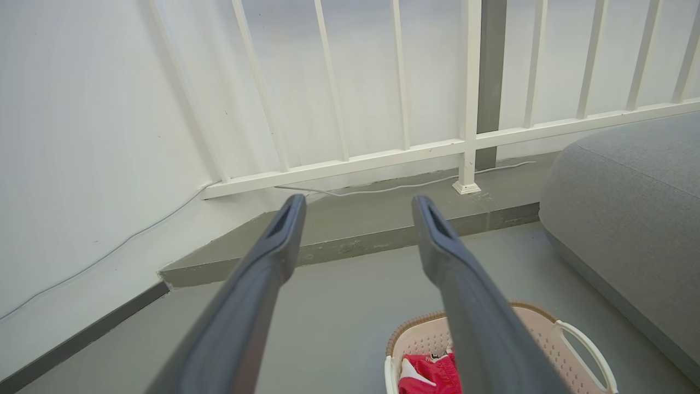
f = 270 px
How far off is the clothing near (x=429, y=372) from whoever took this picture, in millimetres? I'd say 418 millimetres.
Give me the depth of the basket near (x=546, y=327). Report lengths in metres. 0.42 metres or so.
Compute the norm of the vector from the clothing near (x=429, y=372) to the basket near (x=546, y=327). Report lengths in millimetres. About 206 millimetres apart.
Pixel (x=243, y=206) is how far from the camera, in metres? It's roughly 0.95 metres from the lens.
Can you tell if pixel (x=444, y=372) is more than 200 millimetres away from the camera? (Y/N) Y
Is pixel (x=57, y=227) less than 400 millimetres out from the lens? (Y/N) N
